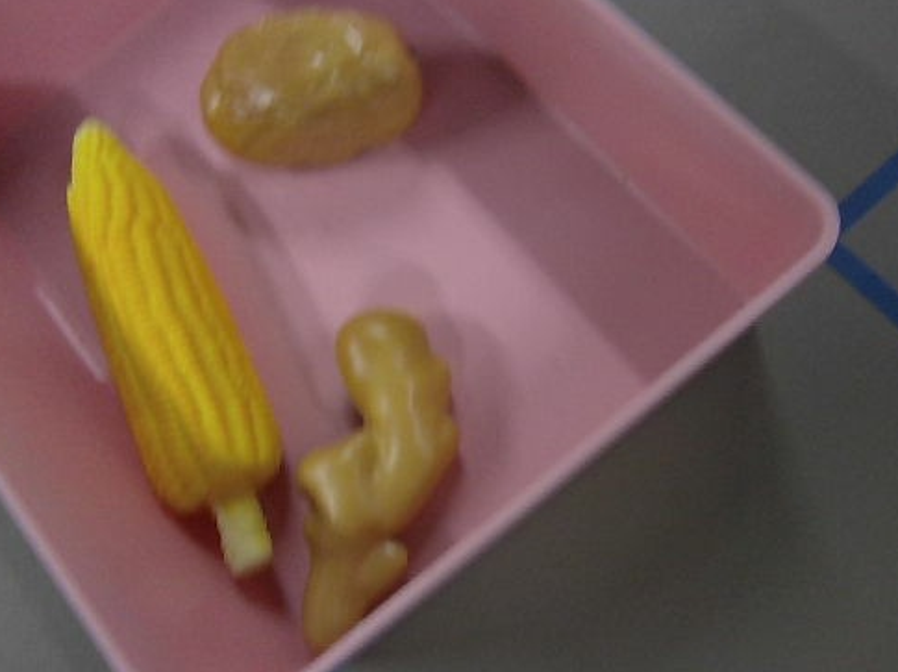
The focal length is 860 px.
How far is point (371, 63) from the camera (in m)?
0.35
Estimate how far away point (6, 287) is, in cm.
35.5
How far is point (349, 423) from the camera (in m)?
0.35
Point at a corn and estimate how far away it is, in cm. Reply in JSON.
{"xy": [187, 384], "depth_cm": 31.4}
